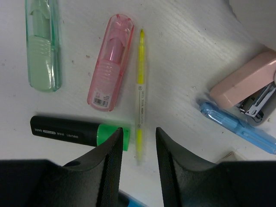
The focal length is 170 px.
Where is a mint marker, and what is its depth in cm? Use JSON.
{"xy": [42, 47], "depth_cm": 14.0}
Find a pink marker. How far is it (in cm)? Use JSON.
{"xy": [110, 62], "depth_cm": 14.2}
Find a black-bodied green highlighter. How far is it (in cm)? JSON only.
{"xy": [77, 131], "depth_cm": 17.2}
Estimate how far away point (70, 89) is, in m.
0.167
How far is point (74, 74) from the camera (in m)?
0.160
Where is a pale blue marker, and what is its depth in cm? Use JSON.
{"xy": [239, 127], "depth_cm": 15.2}
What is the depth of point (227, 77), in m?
0.148
